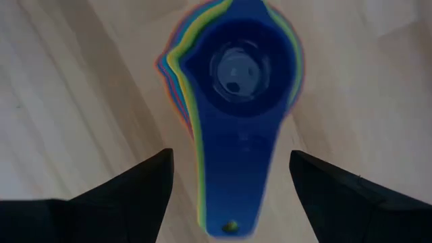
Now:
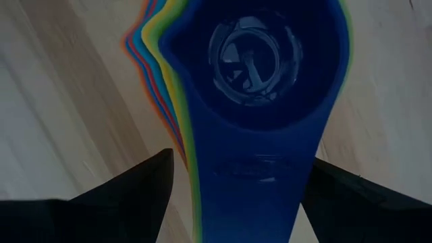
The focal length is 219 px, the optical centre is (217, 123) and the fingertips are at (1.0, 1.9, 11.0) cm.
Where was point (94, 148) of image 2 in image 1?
[123, 140]
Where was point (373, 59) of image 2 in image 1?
[339, 63]
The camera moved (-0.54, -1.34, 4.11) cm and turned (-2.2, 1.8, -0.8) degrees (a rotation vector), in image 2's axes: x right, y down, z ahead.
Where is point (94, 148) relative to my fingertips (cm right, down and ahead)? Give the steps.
Same point in image 1: (123, 140)
Lens distortion: small
Without the rotation = (123, 140) rotated by (2.2, -1.8, 0.8) degrees = (115, 130)
Parallax in x = 115 - 94 = 21 px
Pixels from centre = 115 - 217 = -102 px
Depth = (focal length * move right - pixels from centre * move ahead) / parallax = (219 * (-0.54) - (-102) * 4.11) / 21 = (-118.26 - (-419.22)) / 21 = 300.96 / 21 = 14.3 cm
Right of the camera = (x - centre x) * depth / focal length = (94 - 217) * 14.3 / 219 = -8.0 cm
Down from the camera = (y - centre y) * depth / focal length = (148 - 123) * 14.3 / 219 = 1.6 cm
From the fingertips = (right, down, depth) - fingertips = (-8.0, 1.6, 14.3) - (1.0, 1.9, 11.0) = (-9.0, -0.3, 3.3) cm
Between the fingers? no
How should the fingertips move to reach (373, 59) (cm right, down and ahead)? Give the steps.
Same point in image 1: (339, 63)
Lens distortion: small
Without the rotation = (339, 63) rotated by (2.2, -1.8, 0.8) degrees = (332, 57)
Parallax in x = 332 - 373 = -41 px
Pixels from centre = 332 - 217 = 115 px
Depth = (focal length * move right - pixels from centre * move ahead) / parallax = (219 * (-0.54) - 115 * 4.11) / (-41) = (-118.26 - 472.65) / (-41) = -590.91 / (-41) = 14.4 cm
Right of the camera ~ 10.4 cm
Down from the camera ~ -4.3 cm
From the fingertips = (right, down, depth) - fingertips = (10.4, -4.3, 14.4) - (1.0, 1.9, 11.0) = (9.4, -6.2, 3.4) cm
Between the fingers? no
